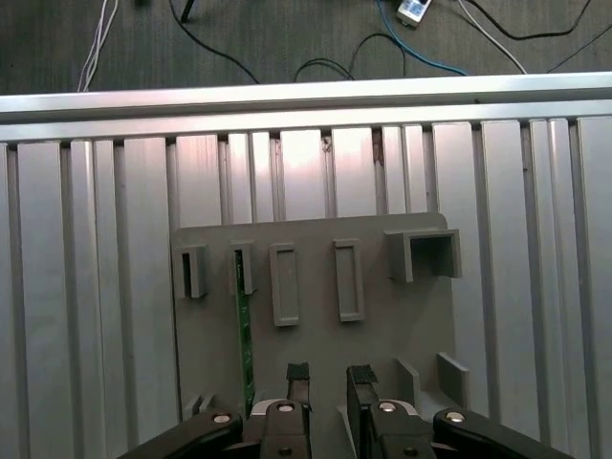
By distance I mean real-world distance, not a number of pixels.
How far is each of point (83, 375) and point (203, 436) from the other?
9.31 inches

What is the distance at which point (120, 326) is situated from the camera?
0.282 meters

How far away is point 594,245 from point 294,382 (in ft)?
0.945

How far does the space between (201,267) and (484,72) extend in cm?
122.2

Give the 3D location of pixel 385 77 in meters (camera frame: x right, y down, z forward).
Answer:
(0.248, -0.479, 1.150)

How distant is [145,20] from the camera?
1.124 m

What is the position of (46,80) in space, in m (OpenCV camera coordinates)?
(-0.764, -0.457, 1.109)

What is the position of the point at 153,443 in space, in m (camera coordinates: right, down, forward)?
(-0.037, 0.051, 0.092)

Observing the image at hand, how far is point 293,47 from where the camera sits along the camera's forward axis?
3.730 ft

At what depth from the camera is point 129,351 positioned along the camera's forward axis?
0.930 feet

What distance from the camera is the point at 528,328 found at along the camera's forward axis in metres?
0.294

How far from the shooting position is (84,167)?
285mm

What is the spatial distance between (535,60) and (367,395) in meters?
1.414

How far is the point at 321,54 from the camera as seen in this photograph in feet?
3.739

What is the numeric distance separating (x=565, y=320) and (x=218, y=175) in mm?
294

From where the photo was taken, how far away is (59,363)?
27.9 cm

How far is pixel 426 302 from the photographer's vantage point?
285 millimetres

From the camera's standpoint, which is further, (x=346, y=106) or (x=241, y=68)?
(x=241, y=68)

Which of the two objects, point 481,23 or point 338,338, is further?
point 481,23

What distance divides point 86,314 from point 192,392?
0.099 m
